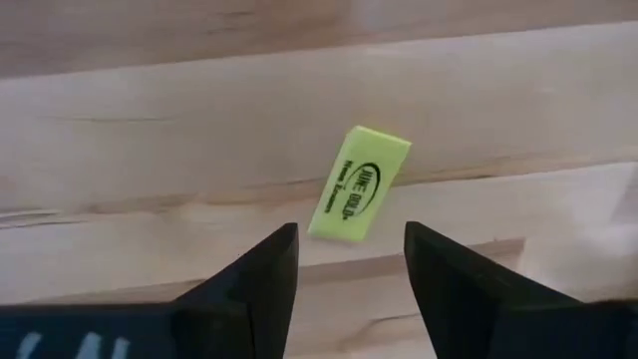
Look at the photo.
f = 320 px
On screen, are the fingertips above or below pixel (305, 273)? above
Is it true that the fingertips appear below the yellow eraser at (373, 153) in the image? yes
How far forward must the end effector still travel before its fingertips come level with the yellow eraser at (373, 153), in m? about 0.014 m
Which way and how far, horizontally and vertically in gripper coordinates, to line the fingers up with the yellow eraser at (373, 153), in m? right by 0.006 m / up by 0.025 m
